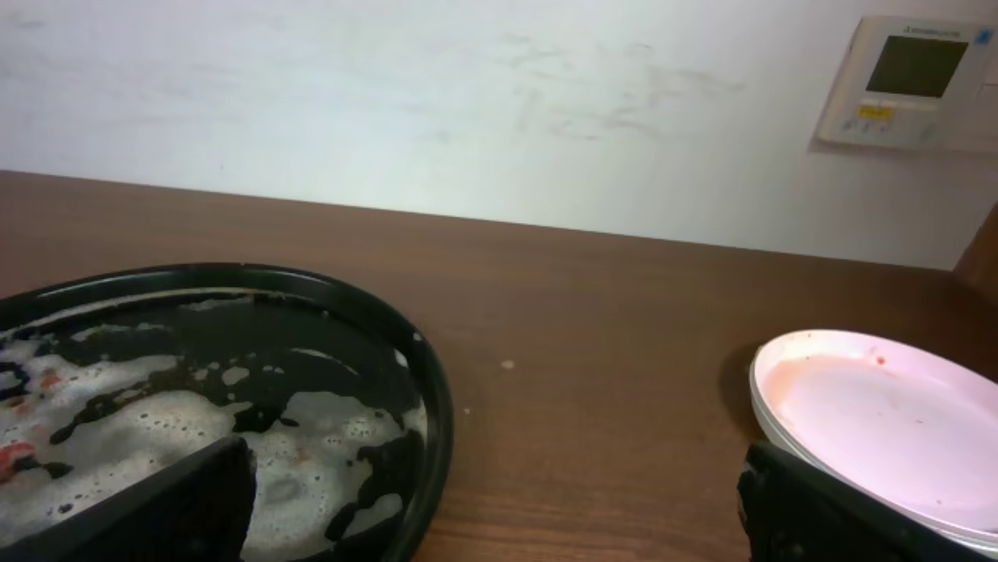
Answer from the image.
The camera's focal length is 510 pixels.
1. Is the white plate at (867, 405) leftward or rightward of the gripper?
Right, that's it.
2. Along the direction of approach, how far does the black tray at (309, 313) lie ahead of the tips, in centimeters?
About 29.4 centimetres, forward only.
3. How far should the end effector advance along its axis to be level with the white plate, in centimeters?
23.2 centimetres in the pointing direction.
4. Sideways, where's the black tray compared to the fingertips, in centimeters?
Just about 15.4 centimetres to the left.
